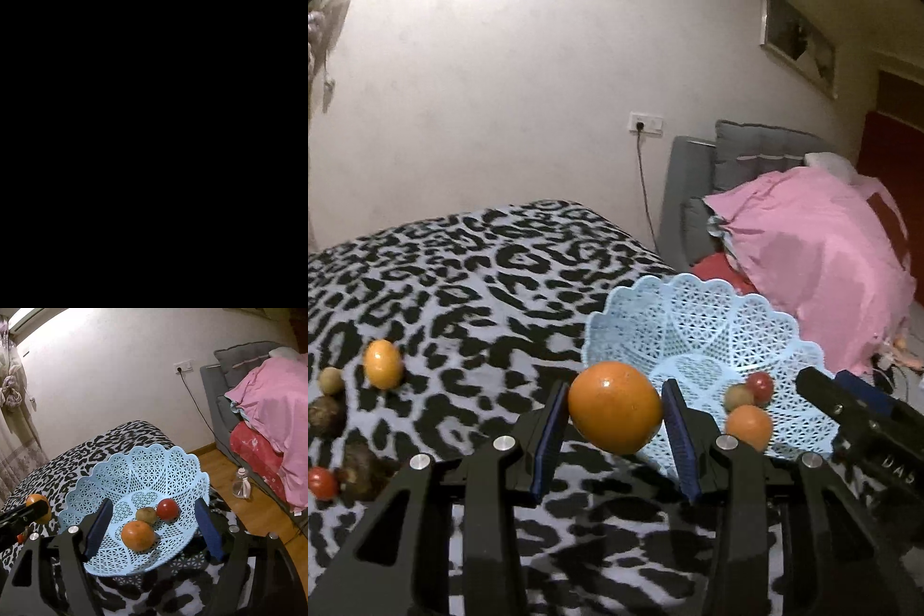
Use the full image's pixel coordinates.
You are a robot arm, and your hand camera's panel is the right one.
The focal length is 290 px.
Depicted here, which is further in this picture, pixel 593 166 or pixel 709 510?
pixel 593 166

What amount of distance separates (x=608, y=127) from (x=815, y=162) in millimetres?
1235

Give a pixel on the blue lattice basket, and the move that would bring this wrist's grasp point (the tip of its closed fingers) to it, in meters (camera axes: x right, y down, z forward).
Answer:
(713,308), offset (0.101, -0.037, 0.162)

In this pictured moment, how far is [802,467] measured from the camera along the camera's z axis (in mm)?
61

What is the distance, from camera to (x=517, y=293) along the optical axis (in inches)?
12.38

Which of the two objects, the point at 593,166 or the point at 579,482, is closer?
the point at 579,482

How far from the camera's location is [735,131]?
109.1 cm

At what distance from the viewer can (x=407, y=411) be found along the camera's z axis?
0.591 feet

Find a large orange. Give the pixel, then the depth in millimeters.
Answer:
(615, 406), 104 millimeters

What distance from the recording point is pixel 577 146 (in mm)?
1094

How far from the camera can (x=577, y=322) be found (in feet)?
0.96

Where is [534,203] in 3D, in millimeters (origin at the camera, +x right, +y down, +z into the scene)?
(-160, -209, 538)

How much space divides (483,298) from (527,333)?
7.5 cm

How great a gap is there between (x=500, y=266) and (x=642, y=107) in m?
1.17

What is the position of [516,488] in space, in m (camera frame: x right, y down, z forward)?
(-0.025, 0.046, 0.061)

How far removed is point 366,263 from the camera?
316mm

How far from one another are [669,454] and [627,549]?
0.244 ft

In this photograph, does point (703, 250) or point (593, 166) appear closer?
point (593, 166)

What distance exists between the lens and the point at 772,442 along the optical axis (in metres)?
0.19
